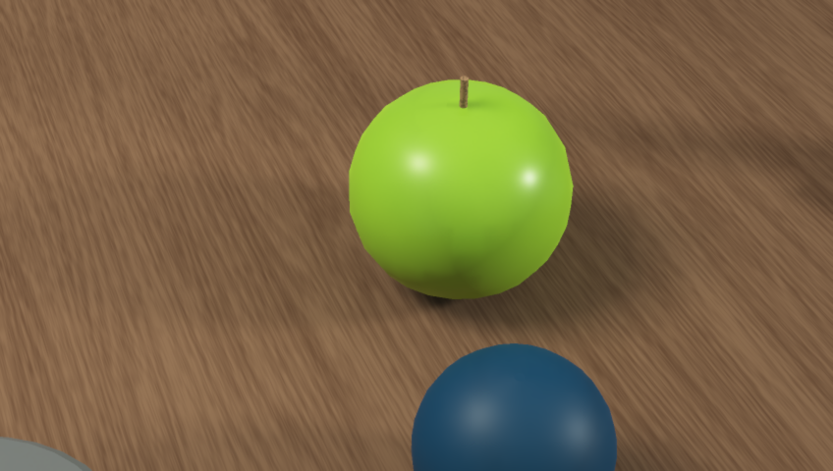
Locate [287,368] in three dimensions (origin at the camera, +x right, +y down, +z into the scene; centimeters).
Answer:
(-4.0, 4.1, 40.2)

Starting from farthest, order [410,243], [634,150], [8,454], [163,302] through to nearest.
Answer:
[634,150]
[163,302]
[410,243]
[8,454]

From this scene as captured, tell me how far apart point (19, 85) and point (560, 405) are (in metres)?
0.291

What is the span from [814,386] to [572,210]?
4.20 inches

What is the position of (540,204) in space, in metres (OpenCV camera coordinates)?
(0.037, -0.009, 0.390)

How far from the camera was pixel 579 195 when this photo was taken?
466 millimetres

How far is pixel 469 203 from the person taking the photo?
0.381 m

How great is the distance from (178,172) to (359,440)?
144 millimetres

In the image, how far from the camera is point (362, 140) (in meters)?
0.406

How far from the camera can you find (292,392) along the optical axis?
0.395 meters

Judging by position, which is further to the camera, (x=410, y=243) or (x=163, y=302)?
(x=163, y=302)

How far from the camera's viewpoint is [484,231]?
383 millimetres

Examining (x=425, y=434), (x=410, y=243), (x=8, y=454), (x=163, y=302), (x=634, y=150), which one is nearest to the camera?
(x=8, y=454)

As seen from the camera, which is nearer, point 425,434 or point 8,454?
point 8,454

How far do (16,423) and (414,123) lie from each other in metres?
0.149

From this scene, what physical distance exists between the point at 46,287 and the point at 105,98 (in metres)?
0.107

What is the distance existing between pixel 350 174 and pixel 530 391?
0.117 m

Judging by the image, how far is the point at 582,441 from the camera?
32.3cm

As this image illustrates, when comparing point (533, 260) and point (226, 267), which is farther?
point (226, 267)

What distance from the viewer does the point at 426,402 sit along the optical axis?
338 mm

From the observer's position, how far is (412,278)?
0.400 m

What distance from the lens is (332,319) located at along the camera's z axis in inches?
16.47

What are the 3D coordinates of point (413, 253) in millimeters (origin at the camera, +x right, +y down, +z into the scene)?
(-1, 5, 391)
